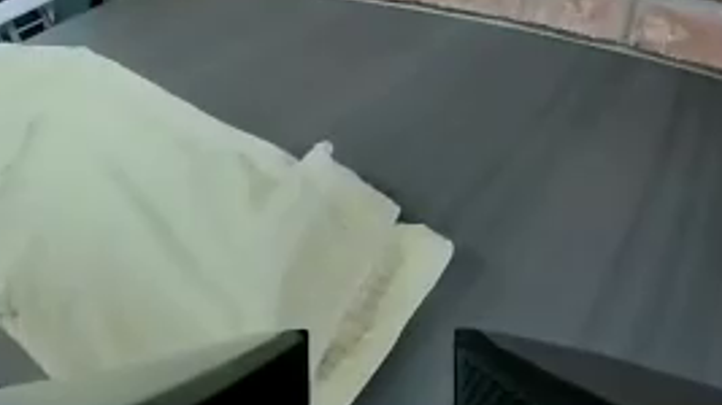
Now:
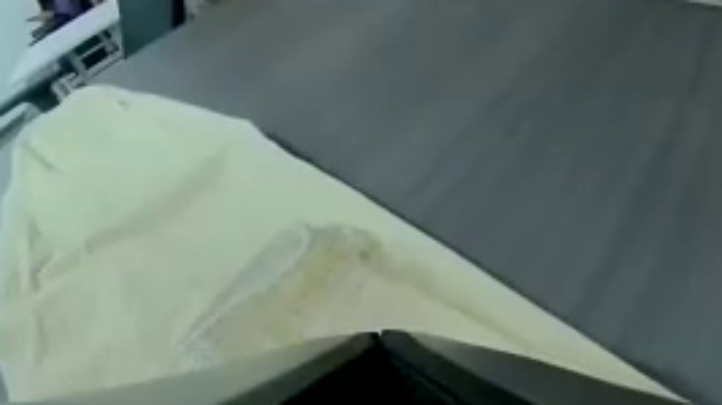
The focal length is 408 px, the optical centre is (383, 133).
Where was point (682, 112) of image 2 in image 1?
[317, 71]
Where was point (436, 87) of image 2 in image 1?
[201, 55]
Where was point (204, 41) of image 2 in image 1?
[99, 21]
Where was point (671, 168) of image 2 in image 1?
[277, 99]
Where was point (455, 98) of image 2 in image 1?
[205, 62]
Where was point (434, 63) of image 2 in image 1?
[212, 42]
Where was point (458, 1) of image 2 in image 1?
[262, 4]
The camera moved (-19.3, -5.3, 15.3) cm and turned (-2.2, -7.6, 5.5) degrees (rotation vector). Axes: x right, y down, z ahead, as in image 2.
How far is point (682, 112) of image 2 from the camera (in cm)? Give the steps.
Same point in image 1: (317, 71)
Lens distortion: too large to triangulate
Depth by eye ≈ 21.0 cm
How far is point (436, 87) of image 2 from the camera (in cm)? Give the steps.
Same point in image 1: (201, 55)
Lens distortion: too large to triangulate
Depth by eye ≈ 29.9 cm
